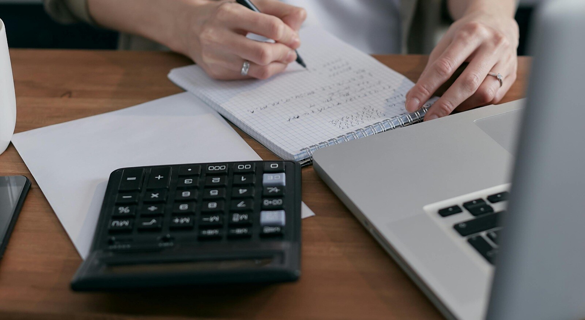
what is distance between the spiral notebook located at (311,97) and the calculator display screen located at (188,266)
Reply in plain English.
12.5 inches
Let me check the distance from the laptop keyboard located at (475,219) to the white paper under calculator located at (122,146). Reply in plain English.
Around 13.6 inches.
Distance from the laptop key located at (478,224) to the black desktop calculator located at (196,226)? Reply in plain English.
About 8.2 inches, straight-line.
Tell me how far into the scene the laptop keyboard sits, measured from the camera. Reply in plain English.
It's 19.4 inches away.
Estimate the distance between the camera and the black desktop calculator located at (196,226). Reply in plain English.
The depth is 20.1 inches.
Estimate the distance between the camera and the spiral notebook. Reply in plain English.
The camera is 29.2 inches from the spiral notebook.
Checking: how far is the calculator display screen located at (188,266) from my camera right now? Reply in plain English.
The depth is 18.6 inches.
Judging from the image, how far is pixel (361,148) from pixel (203,70)? Reply in plain English.
They're about 11.6 inches apart.
